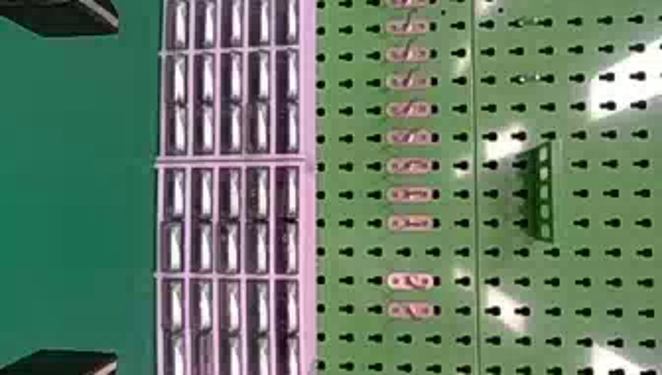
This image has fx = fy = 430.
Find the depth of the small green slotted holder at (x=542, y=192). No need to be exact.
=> Around 27 inches.
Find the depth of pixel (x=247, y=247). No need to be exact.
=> Around 24 inches.
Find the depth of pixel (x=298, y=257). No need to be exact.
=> Around 24 inches.
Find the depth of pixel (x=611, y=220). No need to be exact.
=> Around 28 inches.
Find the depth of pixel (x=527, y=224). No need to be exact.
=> Around 29 inches.
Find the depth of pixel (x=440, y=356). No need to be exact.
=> Around 29 inches.
